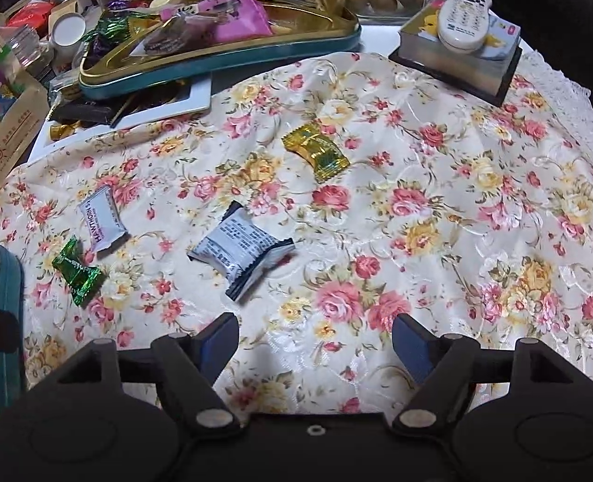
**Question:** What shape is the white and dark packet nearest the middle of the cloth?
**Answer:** It is roughly rectangular, with a puffy middle and crimped ends.

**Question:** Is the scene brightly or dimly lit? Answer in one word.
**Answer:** Brightly

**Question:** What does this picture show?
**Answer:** A dark two-fingered gripper reaches over a floral cloth with several small wrapped items on it, with trays and containers along the far edge.

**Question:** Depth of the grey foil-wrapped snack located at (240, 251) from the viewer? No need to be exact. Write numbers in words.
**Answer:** Two hundred seven millimetres

